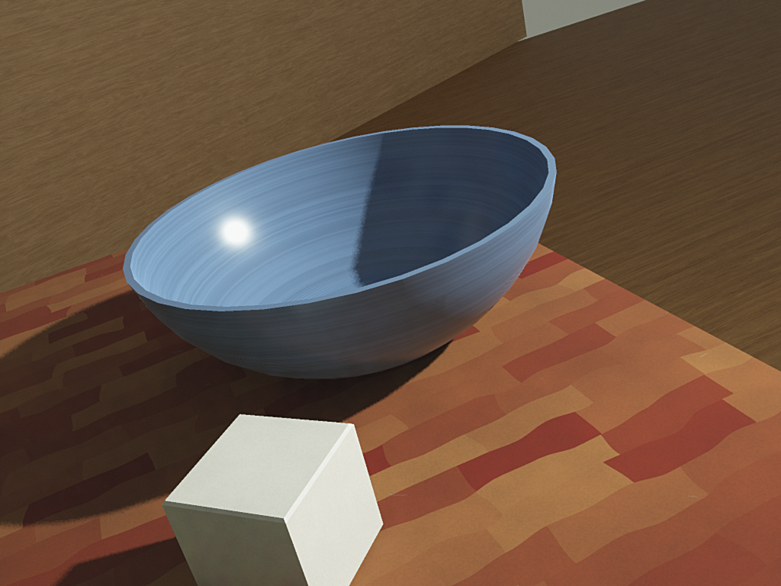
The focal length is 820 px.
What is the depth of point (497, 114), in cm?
386.6
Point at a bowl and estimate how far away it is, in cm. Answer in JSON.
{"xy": [347, 244], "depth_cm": 42.2}
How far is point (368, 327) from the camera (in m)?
0.277
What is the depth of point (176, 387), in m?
0.361
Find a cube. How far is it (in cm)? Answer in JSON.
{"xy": [277, 506], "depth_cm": 21.2}
